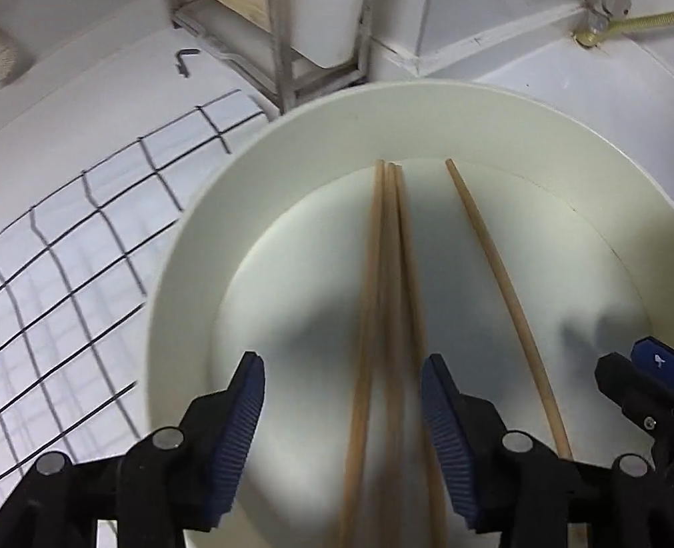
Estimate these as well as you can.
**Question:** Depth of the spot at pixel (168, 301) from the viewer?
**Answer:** 155 mm

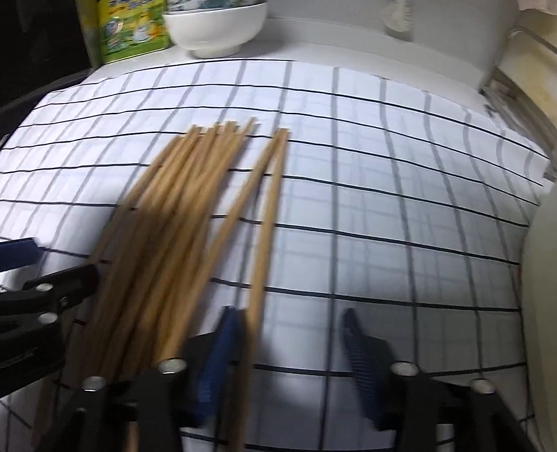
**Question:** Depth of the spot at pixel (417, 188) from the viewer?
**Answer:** 181 mm

